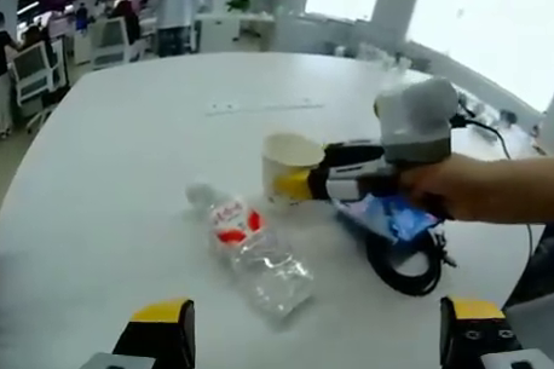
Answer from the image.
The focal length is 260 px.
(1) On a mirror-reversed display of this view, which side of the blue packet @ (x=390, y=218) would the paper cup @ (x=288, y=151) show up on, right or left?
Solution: right
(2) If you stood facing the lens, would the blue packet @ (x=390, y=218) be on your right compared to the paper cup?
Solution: no
